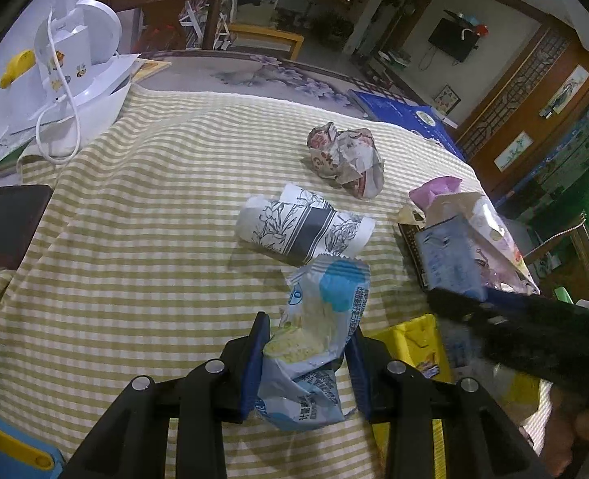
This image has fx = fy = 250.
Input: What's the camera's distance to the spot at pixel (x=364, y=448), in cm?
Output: Somewhere near 12.7 centimeters.
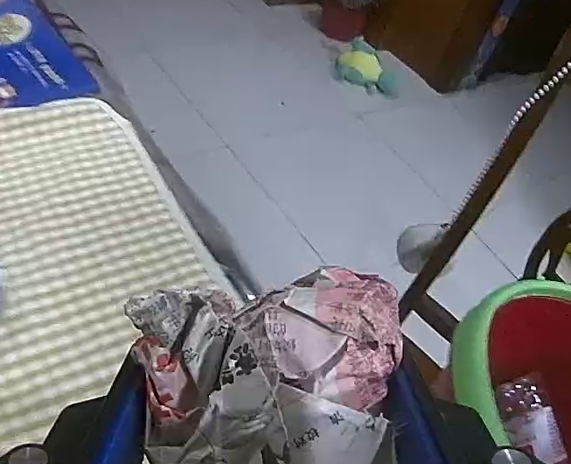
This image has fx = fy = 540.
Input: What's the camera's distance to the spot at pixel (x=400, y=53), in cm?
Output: Somewhere near 234.9 centimeters.
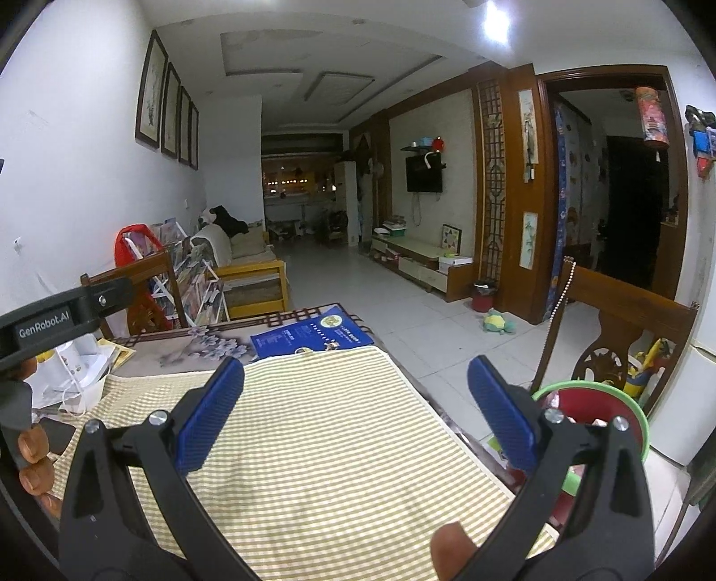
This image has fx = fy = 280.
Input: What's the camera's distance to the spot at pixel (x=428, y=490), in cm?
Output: Somewhere near 26.4 centimeters.
